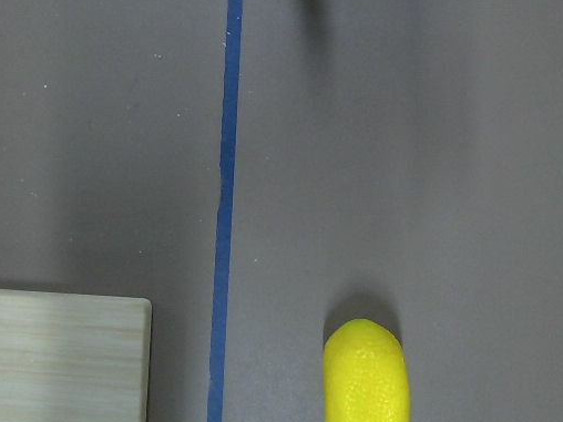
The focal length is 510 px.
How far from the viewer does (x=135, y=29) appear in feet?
1.14

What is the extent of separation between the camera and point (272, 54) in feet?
1.13

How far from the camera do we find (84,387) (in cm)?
34.4

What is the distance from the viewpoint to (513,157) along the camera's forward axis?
340 millimetres

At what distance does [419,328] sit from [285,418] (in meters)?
0.11

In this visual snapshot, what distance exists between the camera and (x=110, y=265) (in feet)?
1.16

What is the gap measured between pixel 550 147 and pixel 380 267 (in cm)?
14.1

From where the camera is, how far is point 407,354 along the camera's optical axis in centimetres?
34.6

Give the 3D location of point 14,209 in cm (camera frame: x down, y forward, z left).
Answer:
(-0.1, 35.4, 18.0)

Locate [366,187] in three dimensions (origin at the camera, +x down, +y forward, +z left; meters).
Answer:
(-0.016, 0.345, -0.057)

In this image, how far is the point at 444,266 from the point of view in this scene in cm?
34.4

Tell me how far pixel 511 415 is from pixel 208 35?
329mm

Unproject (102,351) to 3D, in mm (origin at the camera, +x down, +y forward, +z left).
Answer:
(92, 343, 117)

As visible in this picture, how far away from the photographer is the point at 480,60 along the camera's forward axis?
1.113 feet

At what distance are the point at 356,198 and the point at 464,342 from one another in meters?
0.12

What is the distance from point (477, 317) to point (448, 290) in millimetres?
27

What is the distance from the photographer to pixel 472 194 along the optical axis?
34.2cm

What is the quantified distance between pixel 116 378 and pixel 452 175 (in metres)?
0.26
